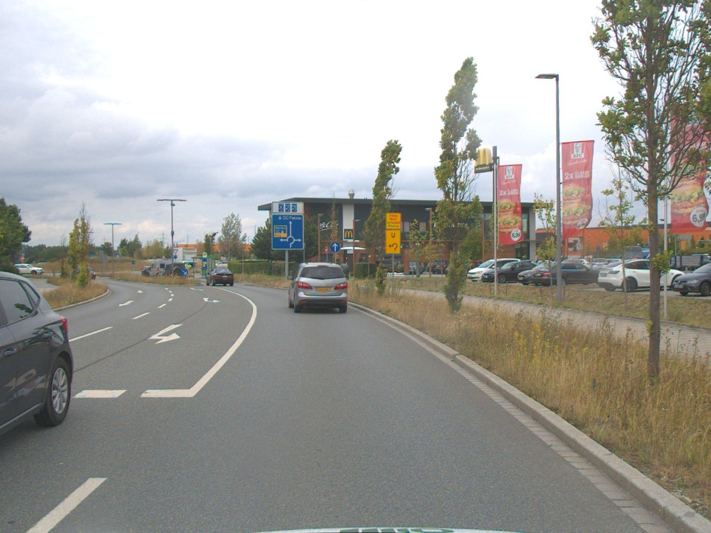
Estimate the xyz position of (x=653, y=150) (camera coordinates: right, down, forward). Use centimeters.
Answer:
(325, -121, 781)

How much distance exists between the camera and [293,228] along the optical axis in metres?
55.8

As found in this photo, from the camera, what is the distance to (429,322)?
16270 mm

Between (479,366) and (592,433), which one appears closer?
(592,433)

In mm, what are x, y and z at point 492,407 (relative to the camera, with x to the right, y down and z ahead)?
(1479, 1457, 7769)

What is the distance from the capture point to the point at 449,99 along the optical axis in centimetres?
1851

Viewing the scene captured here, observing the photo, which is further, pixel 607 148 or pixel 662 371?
pixel 607 148

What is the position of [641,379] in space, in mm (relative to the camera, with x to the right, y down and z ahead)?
(2794, 1052, 7019)

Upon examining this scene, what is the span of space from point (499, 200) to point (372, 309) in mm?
16661

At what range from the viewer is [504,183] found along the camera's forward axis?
37.7 m

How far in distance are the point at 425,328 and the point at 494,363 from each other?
5960 millimetres

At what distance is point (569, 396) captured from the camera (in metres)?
7.51

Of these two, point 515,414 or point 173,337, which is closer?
point 515,414

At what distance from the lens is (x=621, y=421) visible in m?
6.54

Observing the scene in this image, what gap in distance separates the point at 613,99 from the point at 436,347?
623 centimetres

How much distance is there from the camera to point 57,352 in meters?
6.55

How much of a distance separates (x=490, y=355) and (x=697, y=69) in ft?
15.6

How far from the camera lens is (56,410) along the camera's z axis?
6.58 metres

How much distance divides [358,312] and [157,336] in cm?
949

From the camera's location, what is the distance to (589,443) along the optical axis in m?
5.85

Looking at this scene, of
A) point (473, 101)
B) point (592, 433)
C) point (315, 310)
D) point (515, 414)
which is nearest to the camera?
point (592, 433)

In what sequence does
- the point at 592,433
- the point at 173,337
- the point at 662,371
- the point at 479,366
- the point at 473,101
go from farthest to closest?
the point at 473,101
the point at 173,337
the point at 479,366
the point at 662,371
the point at 592,433

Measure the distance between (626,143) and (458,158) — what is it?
10.8m
